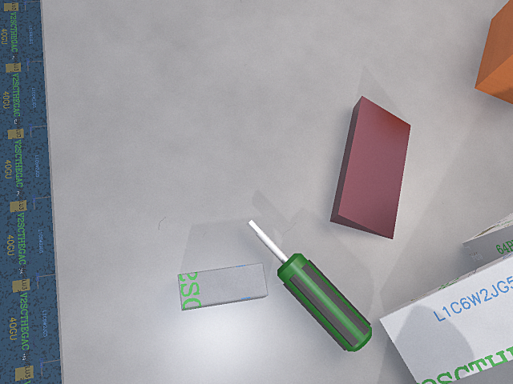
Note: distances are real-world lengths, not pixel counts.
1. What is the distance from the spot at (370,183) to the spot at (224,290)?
Roughly 14 cm.
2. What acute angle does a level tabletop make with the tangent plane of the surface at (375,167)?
Roughly 22 degrees.
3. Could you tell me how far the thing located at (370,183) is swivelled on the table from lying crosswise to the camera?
Roughly 76 degrees.
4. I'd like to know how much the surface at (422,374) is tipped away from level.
Roughly 43 degrees.
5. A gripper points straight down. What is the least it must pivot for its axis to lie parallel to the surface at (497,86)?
Roughly 0 degrees.
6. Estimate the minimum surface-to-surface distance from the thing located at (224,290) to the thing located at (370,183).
Roughly 6 cm.
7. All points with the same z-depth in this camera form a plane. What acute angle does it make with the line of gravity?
Roughly 70 degrees.
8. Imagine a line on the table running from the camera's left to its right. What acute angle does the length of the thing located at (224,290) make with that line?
Roughly 9 degrees.
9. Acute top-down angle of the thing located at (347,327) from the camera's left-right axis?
Roughly 46 degrees.
